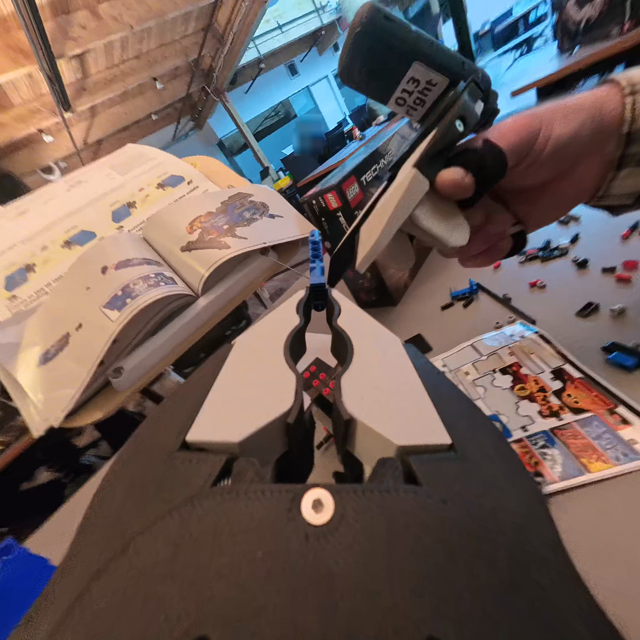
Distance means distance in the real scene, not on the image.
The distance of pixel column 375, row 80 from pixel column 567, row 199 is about 16.5 cm.
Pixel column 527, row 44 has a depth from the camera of 399.9 cm.
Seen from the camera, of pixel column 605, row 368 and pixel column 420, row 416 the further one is pixel column 605, row 368.
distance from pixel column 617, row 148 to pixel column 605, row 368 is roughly 15.2 cm
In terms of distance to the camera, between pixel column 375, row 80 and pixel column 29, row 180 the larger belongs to pixel column 29, row 180.
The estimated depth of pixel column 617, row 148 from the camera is 16.9 cm.
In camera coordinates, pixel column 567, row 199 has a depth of 19.3 cm.
